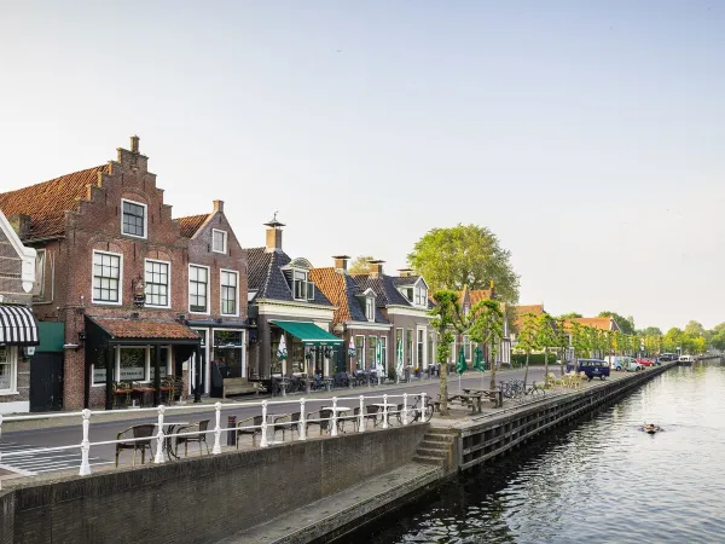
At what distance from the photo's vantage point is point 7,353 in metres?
25.0

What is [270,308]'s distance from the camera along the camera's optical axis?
39.2 metres

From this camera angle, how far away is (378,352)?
5238 cm

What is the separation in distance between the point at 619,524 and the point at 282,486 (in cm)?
971

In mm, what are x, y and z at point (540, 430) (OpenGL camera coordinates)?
(9521, -8488, -35375)

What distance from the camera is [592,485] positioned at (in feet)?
76.1

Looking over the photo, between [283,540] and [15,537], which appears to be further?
[283,540]

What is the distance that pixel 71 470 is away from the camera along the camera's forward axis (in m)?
12.5

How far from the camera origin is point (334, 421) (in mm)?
18562

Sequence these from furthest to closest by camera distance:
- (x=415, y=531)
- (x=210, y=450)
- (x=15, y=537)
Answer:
(x=415, y=531) > (x=210, y=450) > (x=15, y=537)

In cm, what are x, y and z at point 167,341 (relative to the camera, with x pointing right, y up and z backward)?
(-887, -316, -3011)

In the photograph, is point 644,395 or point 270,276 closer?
point 270,276

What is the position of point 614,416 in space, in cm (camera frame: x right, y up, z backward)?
(1745, -1000, -4588)

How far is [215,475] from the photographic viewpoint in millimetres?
13875

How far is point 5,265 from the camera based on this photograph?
81.8 ft

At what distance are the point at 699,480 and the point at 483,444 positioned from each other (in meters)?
7.81

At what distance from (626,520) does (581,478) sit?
18.2 ft

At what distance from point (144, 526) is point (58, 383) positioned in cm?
1743

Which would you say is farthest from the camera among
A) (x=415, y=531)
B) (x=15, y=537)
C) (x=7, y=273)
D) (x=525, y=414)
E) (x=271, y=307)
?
(x=271, y=307)

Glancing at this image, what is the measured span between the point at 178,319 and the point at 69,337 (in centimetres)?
619

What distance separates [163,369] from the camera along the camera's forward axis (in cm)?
3192

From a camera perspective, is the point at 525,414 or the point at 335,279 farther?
the point at 335,279

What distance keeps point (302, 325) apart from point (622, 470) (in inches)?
838
